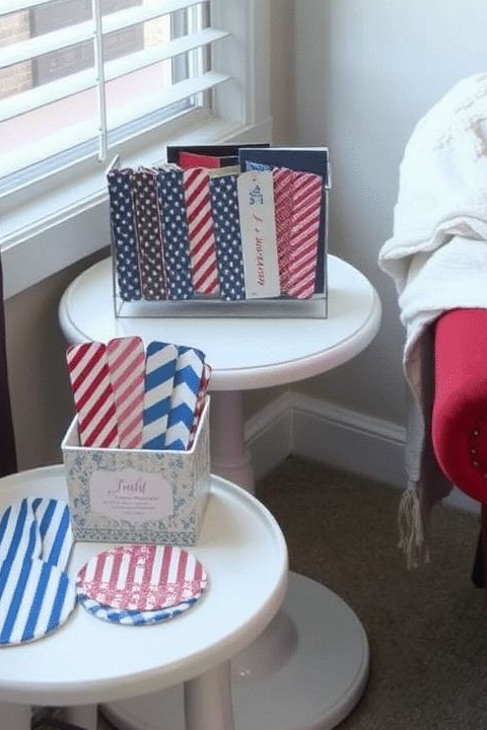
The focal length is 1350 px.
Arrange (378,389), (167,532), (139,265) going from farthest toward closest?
1. (378,389)
2. (139,265)
3. (167,532)

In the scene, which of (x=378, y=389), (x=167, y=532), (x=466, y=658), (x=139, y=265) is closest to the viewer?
(x=167, y=532)

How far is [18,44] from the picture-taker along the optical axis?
6.11ft

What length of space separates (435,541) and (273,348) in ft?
2.64

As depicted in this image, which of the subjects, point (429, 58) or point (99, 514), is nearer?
point (99, 514)

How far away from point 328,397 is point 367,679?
66 centimetres

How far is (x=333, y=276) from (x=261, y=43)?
0.54m

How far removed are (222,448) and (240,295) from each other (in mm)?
260

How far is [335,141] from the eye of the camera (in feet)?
7.82

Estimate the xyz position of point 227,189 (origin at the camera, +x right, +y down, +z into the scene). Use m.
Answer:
(-0.02, -0.23, 1.75)

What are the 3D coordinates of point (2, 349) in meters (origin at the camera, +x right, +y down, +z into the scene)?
(-0.29, -0.02, 1.65)

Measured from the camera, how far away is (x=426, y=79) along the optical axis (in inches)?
87.6

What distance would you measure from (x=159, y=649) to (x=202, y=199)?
2.12 feet

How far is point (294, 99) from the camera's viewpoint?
2408mm

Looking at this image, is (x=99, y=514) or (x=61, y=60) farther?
(x=61, y=60)

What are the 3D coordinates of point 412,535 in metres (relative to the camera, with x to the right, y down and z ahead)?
(0.23, 0.23, 1.87)

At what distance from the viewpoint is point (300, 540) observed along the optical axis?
2387mm

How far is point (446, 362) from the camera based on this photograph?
154 cm

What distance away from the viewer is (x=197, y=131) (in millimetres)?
2249

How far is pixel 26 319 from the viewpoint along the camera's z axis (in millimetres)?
1907

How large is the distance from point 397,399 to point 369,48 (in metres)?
0.65

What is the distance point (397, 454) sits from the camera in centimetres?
253

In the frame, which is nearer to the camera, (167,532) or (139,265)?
(167,532)
